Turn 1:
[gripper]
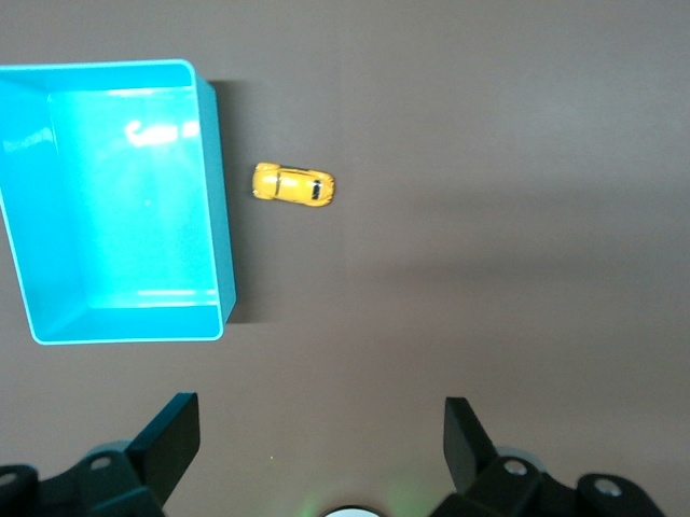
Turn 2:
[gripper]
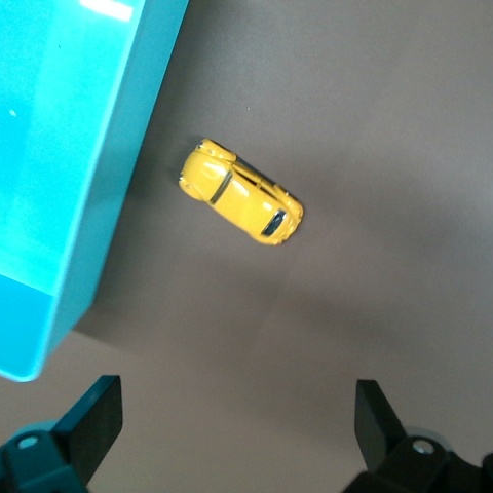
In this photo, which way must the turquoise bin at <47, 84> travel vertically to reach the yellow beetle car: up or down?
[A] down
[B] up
A
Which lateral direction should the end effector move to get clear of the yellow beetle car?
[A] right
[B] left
A
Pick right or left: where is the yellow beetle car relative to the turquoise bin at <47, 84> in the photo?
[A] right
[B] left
A
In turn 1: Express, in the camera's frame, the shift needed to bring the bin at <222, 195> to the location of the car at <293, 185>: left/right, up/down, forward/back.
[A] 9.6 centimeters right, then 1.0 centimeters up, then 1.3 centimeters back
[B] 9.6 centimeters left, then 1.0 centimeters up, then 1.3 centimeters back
A
